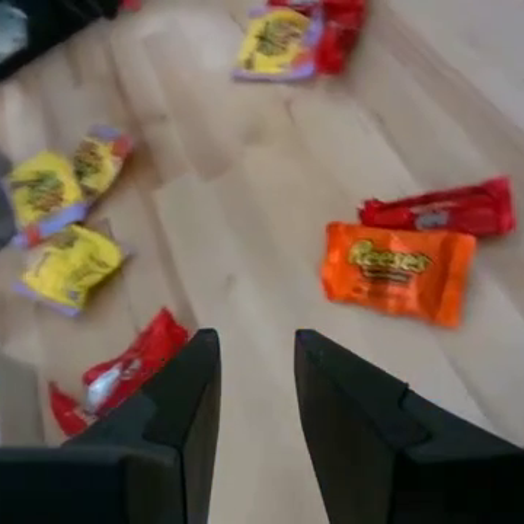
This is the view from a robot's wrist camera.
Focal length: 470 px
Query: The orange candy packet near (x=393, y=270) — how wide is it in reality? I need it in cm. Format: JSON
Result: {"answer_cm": 4.8}
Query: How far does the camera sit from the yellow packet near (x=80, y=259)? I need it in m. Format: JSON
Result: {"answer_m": 0.379}
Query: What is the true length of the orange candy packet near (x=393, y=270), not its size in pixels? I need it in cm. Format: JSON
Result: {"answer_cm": 8.1}
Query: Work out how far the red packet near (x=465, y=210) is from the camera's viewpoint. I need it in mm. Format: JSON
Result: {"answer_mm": 279}
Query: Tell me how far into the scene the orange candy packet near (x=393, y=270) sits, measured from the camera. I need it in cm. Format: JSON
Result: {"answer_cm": 27.6}
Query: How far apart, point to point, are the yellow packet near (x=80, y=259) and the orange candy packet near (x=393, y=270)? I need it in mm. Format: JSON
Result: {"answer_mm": 236}
